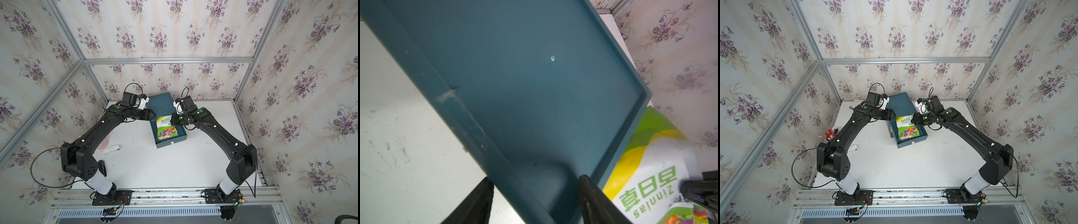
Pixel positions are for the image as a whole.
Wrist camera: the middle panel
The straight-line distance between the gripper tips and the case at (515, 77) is 3 inches.
